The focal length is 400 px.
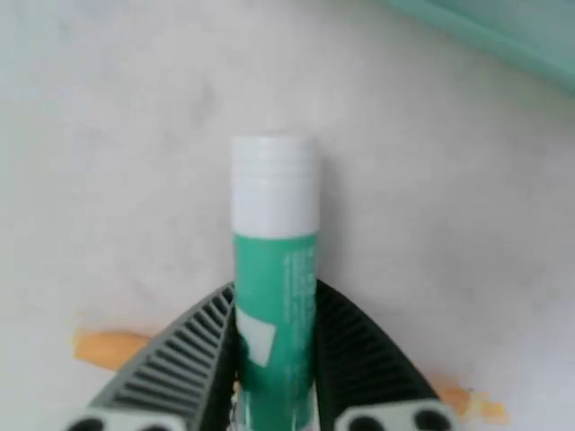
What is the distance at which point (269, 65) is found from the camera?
0.365ft

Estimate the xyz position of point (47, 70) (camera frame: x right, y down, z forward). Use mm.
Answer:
(-69, -41, 116)

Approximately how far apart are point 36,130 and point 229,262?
0.071 m

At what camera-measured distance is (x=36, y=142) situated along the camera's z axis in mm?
123

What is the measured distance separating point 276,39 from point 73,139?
67mm

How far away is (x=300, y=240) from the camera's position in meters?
0.100

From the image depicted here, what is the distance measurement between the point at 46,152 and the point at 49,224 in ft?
0.079

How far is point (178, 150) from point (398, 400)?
0.089 metres

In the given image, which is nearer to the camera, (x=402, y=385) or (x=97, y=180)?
(x=402, y=385)

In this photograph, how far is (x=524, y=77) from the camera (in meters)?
0.109

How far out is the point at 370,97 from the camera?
0.366 feet

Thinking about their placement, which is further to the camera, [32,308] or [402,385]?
[32,308]

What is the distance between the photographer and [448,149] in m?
0.115

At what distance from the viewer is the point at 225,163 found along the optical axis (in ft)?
0.407

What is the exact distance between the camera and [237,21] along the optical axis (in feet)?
0.358

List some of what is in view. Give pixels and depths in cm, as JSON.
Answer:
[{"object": "glue stick", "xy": [274, 216], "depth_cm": 9.8}]

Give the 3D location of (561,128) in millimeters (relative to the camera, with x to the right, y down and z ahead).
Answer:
(75, -24, 112)

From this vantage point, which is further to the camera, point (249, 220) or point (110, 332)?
point (110, 332)
